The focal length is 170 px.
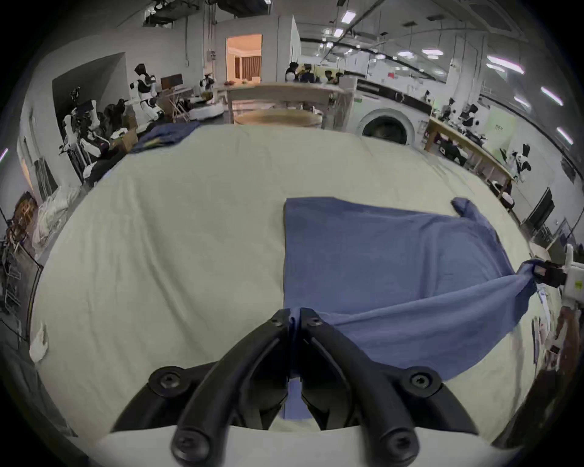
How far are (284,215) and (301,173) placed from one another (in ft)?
0.482

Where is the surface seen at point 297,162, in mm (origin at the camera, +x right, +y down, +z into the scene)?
(13, -175, 401)

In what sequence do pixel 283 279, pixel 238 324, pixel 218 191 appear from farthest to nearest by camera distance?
pixel 218 191, pixel 283 279, pixel 238 324

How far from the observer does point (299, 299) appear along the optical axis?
0.615 ft

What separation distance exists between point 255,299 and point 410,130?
1354 mm

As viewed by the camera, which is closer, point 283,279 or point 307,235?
point 283,279

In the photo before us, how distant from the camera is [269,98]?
952 millimetres

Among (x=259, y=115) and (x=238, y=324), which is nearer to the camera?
(x=238, y=324)

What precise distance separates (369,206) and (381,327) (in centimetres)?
20.7

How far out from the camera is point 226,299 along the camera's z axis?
181mm

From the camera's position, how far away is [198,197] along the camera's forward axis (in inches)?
11.47

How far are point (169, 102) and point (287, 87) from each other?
11.893 feet

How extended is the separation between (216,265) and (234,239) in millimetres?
47

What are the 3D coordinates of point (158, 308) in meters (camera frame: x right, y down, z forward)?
(-0.164, 0.091, 0.159)

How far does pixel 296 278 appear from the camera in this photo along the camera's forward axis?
0.668 ft

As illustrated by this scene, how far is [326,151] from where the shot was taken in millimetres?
466

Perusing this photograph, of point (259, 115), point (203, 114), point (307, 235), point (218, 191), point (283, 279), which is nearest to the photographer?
point (283, 279)

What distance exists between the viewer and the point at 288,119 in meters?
1.184

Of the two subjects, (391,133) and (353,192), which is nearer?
(353,192)

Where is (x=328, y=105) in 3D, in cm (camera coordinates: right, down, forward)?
(27.8, -97.0, 106.2)

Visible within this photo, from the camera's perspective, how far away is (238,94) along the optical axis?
94.0 centimetres

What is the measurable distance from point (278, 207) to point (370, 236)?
15.6 centimetres

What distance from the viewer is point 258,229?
0.253 metres
